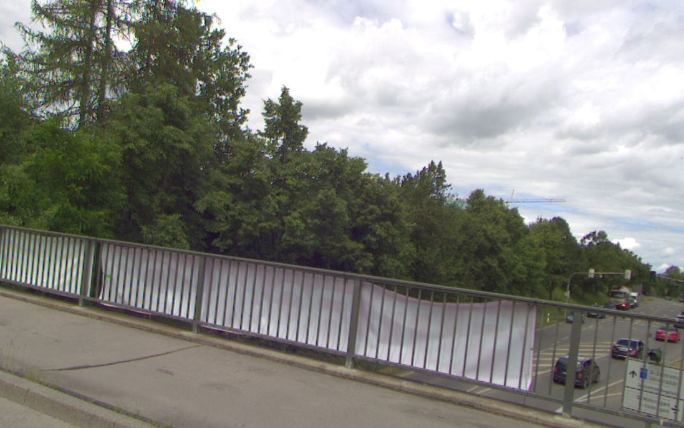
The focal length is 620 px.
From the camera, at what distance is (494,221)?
167ft

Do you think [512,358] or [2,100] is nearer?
[512,358]

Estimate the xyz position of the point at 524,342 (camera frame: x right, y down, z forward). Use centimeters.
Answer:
(173, 119, 602)

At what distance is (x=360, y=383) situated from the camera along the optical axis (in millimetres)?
30290

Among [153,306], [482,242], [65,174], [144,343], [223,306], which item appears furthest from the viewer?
[482,242]

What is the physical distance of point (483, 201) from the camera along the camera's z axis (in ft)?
166

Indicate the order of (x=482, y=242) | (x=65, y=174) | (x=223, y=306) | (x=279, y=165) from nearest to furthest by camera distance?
1. (x=223, y=306)
2. (x=65, y=174)
3. (x=279, y=165)
4. (x=482, y=242)

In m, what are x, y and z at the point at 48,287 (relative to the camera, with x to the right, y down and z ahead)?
(-4.51, 1.08, 9.05)

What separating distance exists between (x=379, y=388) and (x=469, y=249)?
2161cm

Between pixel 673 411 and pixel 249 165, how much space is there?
719 inches

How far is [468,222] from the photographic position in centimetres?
4990

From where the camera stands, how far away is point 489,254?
168ft

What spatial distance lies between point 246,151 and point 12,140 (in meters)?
10.0

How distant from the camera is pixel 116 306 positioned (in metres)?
8.23

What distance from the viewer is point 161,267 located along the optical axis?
8.07m

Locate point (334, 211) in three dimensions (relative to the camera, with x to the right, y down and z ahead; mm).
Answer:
(-346, -85, 26717)

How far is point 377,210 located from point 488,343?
28073mm

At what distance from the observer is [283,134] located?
97.1 feet

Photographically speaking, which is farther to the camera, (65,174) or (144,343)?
(65,174)

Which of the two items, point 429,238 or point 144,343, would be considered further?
point 429,238

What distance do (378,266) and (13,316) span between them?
91.0ft

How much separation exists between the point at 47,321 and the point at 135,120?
1347 cm

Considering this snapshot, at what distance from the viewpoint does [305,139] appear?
30.8 metres
